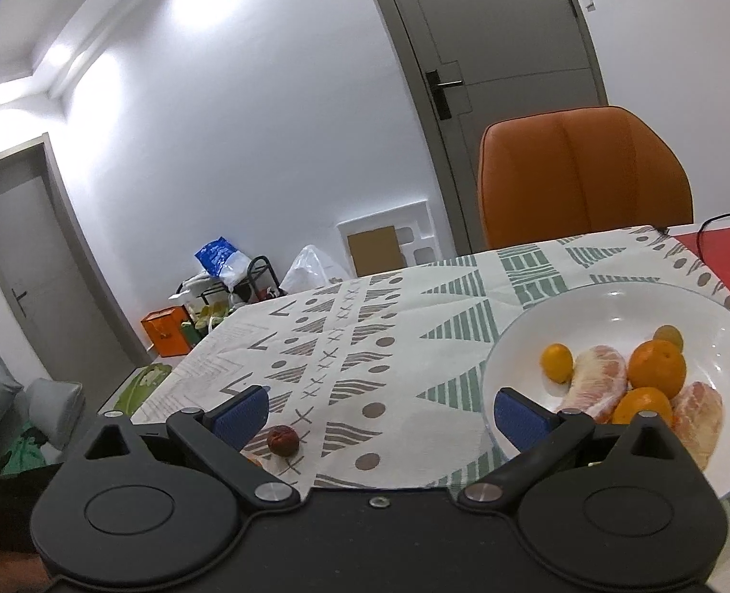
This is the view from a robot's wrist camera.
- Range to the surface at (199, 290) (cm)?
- 197.7 centimetres
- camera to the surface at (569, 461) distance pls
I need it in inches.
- 2.6 inches
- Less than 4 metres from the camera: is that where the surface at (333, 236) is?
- yes
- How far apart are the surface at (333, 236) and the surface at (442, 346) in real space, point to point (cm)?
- 155.7 centimetres
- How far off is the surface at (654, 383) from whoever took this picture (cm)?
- 15.9 centimetres
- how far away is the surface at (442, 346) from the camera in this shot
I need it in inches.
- 12.4 inches
